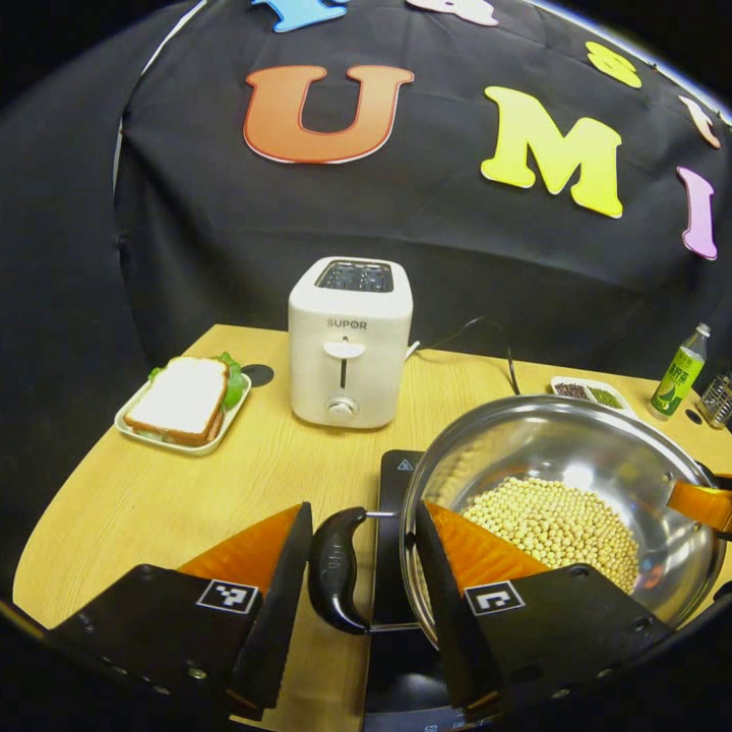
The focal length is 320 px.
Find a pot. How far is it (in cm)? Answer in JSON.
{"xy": [554, 438], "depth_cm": 21.4}
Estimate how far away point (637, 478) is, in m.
0.187
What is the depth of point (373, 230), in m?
0.501
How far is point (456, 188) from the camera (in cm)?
45.7
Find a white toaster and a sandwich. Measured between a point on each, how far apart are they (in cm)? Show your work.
White toaster: pixel (351, 296), depth ≈ 28.4 cm
Sandwich: pixel (197, 384), depth ≈ 31.5 cm
Difference in the image plane ≈ 19.3 cm
Depth difference = 31.5 - 28.4 = 3.1 cm
Distance = √(difference in the image plane² + depth difference²) = √(19.3² + 3.1²) = 19.5 cm
